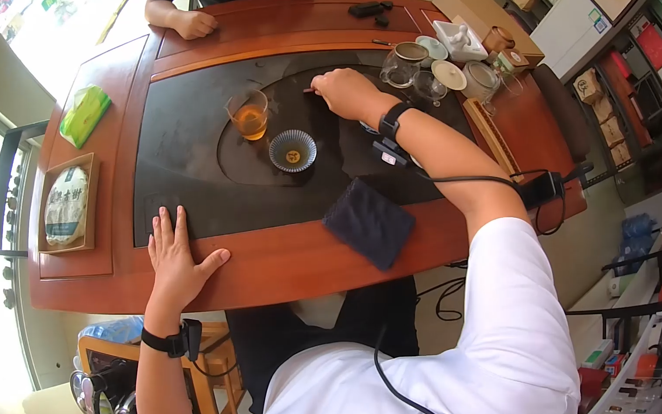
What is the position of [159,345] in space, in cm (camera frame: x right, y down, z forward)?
(-24.4, 19.9, 28.7)

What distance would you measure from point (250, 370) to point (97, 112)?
716 millimetres

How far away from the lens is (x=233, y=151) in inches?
19.27

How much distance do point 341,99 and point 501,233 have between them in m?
0.314

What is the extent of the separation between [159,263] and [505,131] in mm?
848

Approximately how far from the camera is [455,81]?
0.521m

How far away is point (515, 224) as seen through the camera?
0.800 feet

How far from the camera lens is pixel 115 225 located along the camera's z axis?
39.9 cm

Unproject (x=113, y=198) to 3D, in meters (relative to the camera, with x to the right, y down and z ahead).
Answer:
(-0.444, -0.014, 0.417)

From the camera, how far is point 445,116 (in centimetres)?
57.1

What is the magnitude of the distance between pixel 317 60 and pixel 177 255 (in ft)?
1.647

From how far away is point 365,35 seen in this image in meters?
0.607

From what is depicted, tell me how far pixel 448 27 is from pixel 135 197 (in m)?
0.845

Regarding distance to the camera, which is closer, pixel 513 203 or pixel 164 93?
pixel 513 203

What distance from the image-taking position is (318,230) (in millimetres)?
451

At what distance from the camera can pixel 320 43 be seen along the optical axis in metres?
0.579

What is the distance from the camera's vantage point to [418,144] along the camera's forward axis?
0.360 m

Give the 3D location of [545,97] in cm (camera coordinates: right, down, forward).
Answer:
(77.8, -39.4, 68.1)

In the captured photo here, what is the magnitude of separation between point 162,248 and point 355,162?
38.7 centimetres
